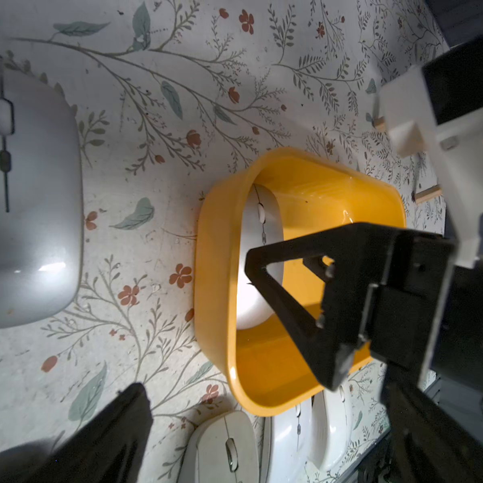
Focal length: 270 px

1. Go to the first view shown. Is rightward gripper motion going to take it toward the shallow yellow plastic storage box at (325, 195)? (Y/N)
Y
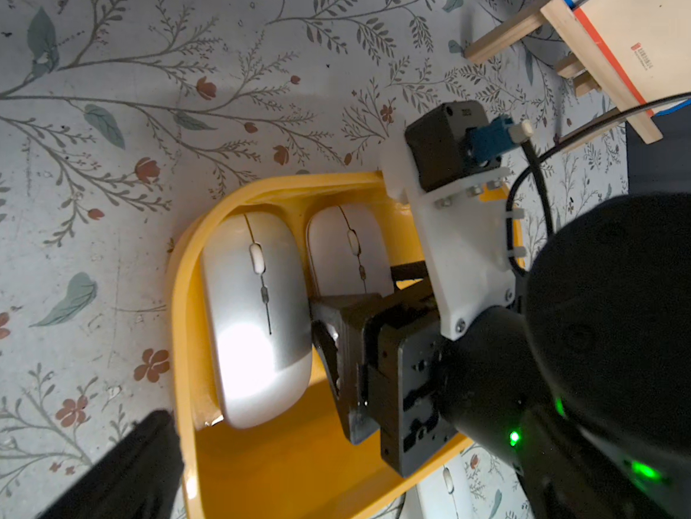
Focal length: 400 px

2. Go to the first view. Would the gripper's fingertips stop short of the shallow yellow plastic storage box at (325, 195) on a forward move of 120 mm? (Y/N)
Y
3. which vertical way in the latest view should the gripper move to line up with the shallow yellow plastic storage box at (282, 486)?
down
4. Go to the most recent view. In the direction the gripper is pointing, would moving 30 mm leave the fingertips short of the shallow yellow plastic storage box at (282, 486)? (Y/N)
Y
